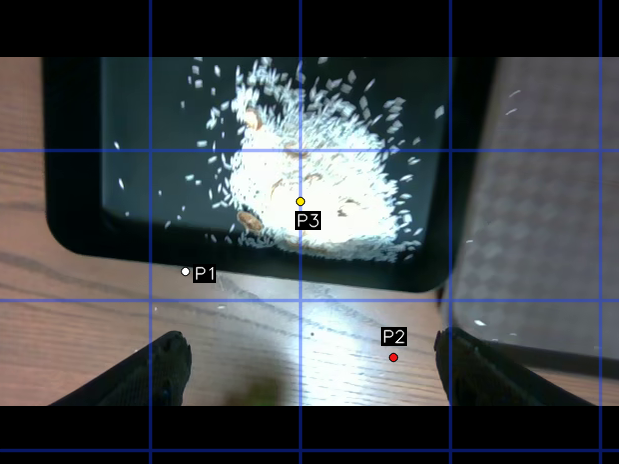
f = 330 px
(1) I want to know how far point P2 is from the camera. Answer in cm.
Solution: Roughly 27.2 centimeters.
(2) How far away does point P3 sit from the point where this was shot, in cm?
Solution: Roughly 23.9 centimeters.
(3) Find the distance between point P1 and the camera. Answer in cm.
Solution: Roughly 26.1 centimeters.
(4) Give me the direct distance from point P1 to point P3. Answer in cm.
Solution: Roughly 11.0 centimeters.
